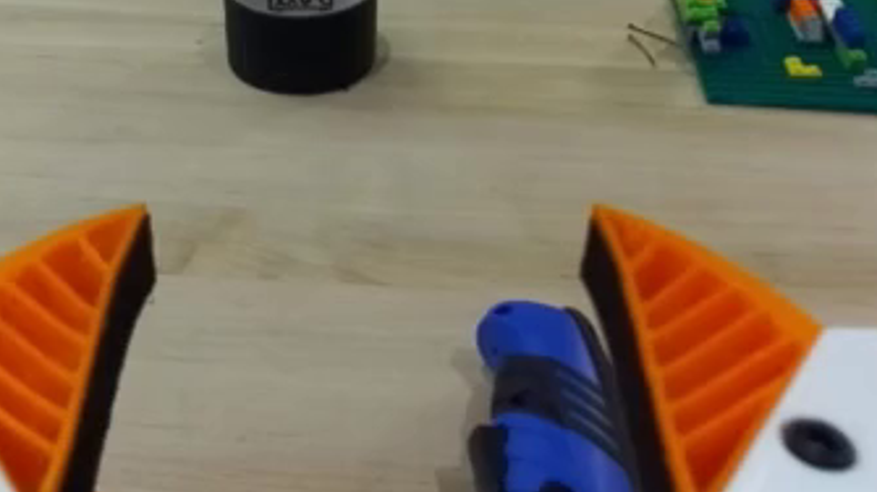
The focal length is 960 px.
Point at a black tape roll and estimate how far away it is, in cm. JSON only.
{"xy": [297, 14], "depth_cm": 49.6}
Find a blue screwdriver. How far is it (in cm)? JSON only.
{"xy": [556, 477], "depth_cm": 28.3}
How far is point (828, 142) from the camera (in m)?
0.47
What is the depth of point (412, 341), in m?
0.37
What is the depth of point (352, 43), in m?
0.50
